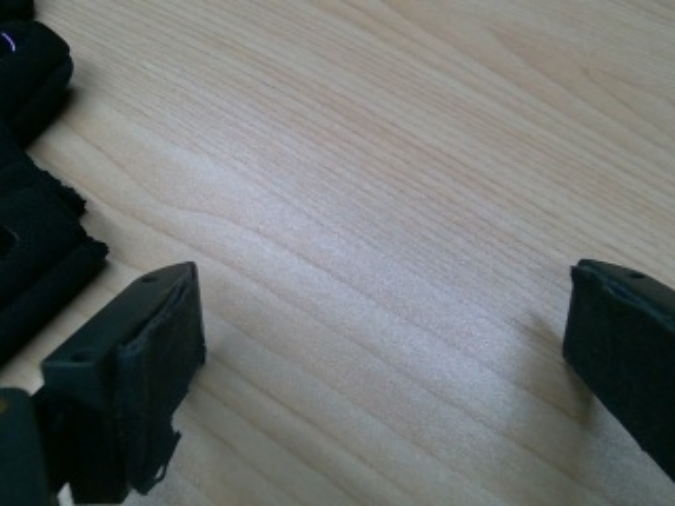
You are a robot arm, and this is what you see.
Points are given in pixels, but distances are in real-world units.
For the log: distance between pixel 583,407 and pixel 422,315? 0.039 meters
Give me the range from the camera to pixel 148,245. 0.117 meters
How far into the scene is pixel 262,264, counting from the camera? 0.114 meters
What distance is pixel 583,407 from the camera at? 0.098 meters
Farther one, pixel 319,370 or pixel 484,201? pixel 484,201
